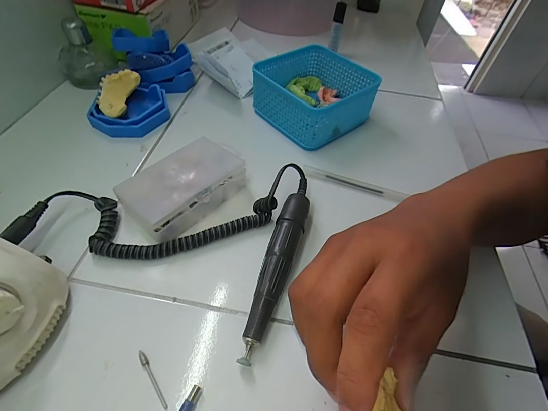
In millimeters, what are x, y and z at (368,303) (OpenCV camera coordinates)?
(42, 44, 134)

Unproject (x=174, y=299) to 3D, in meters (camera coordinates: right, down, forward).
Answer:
(-0.086, 0.081, 0.260)

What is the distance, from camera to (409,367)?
159 millimetres

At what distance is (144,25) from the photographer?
447mm

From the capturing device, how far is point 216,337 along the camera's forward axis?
242mm

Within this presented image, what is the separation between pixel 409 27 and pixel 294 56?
62.1cm

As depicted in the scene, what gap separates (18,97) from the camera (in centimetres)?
43.5

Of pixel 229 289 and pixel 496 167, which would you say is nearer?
pixel 229 289

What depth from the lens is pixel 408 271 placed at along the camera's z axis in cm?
14.2

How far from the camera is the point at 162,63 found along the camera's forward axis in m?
0.422

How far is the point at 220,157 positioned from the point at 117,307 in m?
0.172

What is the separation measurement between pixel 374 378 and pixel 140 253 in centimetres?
22.7

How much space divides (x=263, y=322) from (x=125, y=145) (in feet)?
0.915

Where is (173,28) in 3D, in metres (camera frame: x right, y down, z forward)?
(-0.173, -0.306, 0.515)

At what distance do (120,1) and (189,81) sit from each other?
0.438 feet

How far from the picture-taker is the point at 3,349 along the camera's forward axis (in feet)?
0.649

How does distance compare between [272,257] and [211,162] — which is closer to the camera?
[272,257]

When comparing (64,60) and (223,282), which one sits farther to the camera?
(64,60)

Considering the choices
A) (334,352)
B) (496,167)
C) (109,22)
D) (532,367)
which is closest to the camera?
(334,352)

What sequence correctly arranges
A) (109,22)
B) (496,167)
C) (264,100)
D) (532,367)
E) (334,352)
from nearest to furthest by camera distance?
1. (334,352)
2. (532,367)
3. (496,167)
4. (264,100)
5. (109,22)

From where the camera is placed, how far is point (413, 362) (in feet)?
0.525

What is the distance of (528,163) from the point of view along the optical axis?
29.9 cm
